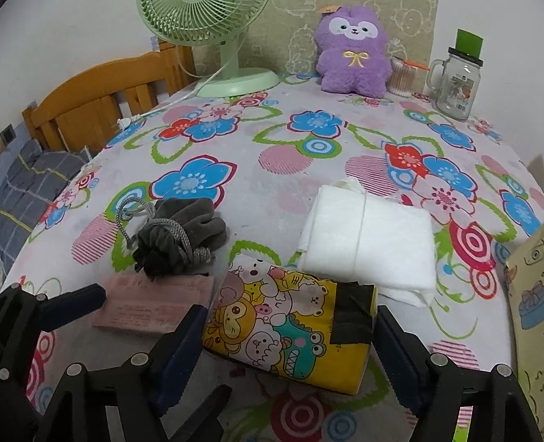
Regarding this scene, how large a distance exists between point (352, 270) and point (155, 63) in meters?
0.661

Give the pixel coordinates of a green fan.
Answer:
(206, 16)

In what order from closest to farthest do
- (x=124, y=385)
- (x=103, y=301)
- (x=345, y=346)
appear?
(x=124, y=385) → (x=345, y=346) → (x=103, y=301)

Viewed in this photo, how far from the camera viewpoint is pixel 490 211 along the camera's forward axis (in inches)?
7.14

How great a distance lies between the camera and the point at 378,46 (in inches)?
13.41

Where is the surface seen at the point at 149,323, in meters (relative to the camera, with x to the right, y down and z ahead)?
(-0.074, 0.058, 0.125)

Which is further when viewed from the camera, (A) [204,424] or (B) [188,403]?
(B) [188,403]

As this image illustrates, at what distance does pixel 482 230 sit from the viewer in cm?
16.4

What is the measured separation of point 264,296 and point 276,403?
57 millimetres

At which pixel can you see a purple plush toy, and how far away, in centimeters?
(351, 52), 34.5 centimeters

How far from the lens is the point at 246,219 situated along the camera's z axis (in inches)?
7.38

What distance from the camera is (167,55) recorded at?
468 millimetres

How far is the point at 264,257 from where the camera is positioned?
6.38 inches

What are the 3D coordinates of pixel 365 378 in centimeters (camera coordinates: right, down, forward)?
(4.8, 8.1, 10.4)

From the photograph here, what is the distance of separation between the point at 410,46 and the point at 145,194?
0.580m

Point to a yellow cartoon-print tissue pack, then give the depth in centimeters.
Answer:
[287,330], 9.6 centimeters

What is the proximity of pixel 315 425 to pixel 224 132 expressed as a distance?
30.3 centimetres

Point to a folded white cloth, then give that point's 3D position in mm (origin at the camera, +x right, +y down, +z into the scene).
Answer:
(372, 237), at (59, 9, 138)

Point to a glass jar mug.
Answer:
(458, 84)

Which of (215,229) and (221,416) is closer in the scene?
(221,416)

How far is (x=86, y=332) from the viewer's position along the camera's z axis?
126mm

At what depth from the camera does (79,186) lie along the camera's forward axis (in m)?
0.247
